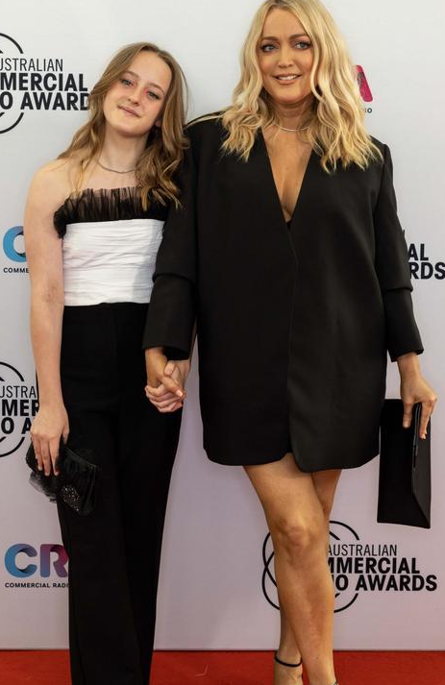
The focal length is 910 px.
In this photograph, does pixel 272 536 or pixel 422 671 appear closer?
pixel 272 536

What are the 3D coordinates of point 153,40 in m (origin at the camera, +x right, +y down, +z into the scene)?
(-0.23, -1.01, 3.05)

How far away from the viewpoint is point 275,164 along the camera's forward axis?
8.10ft

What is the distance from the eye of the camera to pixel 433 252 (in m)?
3.16

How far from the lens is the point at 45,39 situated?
3045 millimetres

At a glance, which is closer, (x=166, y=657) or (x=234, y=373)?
(x=234, y=373)

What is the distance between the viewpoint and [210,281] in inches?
95.2

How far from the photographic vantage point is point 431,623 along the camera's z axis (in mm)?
3289

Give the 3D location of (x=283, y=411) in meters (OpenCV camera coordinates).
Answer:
(0.16, 0.18, 2.39)

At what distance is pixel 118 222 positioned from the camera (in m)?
2.40

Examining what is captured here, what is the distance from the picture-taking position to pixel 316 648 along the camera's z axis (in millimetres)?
2425

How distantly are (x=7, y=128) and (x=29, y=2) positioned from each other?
0.42 metres

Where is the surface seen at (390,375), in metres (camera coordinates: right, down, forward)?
(0.59, 0.12, 3.21)

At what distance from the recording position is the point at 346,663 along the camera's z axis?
125 inches

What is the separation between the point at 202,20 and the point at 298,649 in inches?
79.6

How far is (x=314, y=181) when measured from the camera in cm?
240

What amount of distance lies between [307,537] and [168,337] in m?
0.65

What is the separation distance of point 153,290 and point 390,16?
139cm

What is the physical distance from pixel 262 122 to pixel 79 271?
2.12 ft

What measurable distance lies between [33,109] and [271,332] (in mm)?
1276
